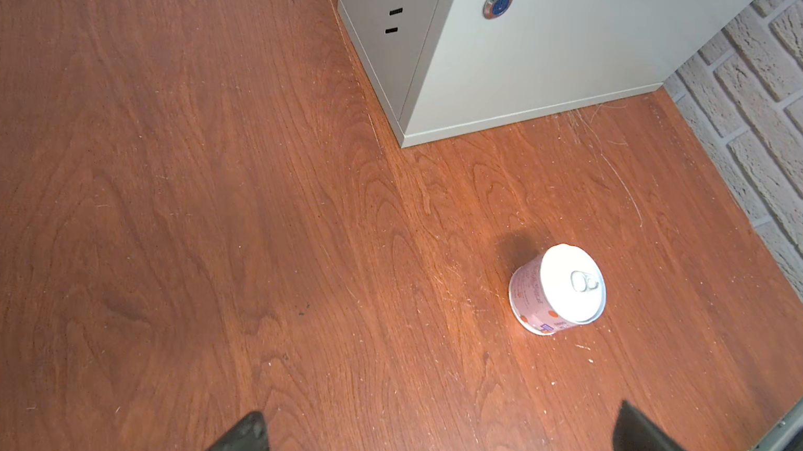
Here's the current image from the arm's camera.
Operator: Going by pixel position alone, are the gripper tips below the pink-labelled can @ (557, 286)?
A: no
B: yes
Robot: B
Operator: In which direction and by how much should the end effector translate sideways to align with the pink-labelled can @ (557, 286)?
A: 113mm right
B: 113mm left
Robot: A
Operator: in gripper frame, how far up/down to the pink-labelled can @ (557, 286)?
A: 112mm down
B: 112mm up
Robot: A
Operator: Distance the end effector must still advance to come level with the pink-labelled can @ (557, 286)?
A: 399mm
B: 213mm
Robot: B
